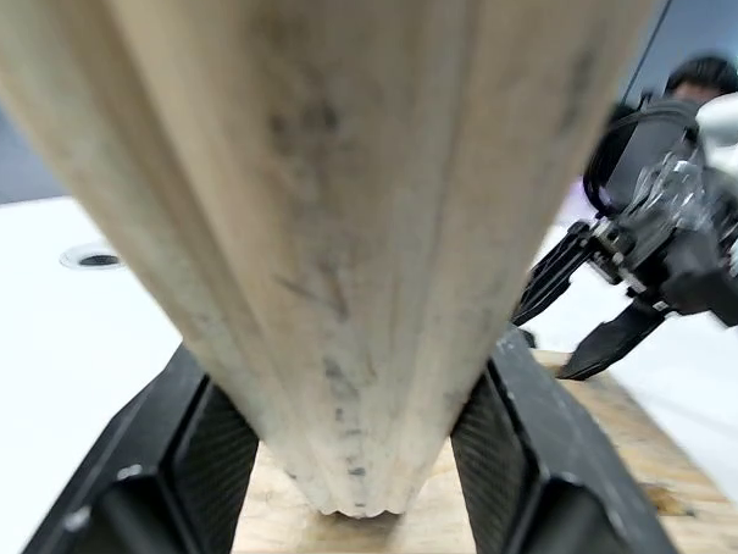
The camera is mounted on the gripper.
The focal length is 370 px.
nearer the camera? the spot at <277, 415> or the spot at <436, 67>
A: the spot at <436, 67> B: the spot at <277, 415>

A

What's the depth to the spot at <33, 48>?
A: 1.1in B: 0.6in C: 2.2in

A

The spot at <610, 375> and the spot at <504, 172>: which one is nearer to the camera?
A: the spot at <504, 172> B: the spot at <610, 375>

A

